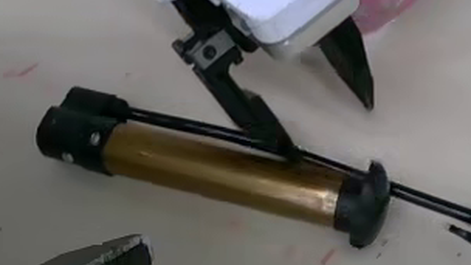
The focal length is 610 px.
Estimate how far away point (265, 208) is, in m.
0.308
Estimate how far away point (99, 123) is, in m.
0.311
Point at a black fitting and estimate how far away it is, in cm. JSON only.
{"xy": [364, 196], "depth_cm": 28.9}
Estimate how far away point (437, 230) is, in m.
0.314
